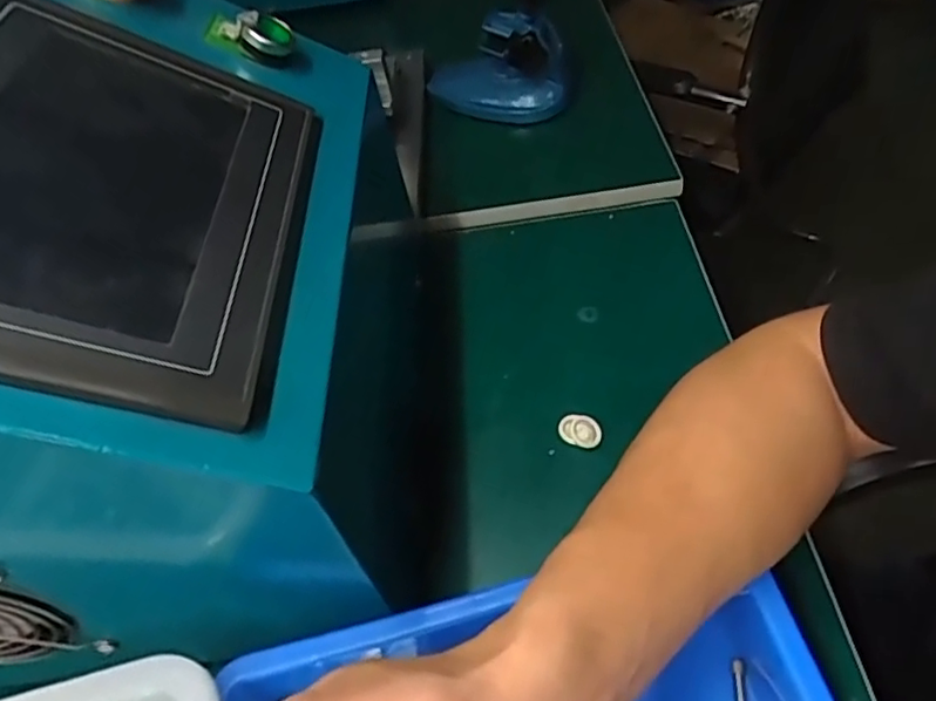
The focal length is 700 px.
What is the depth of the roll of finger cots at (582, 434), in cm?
43.5
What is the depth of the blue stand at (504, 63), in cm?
68.3
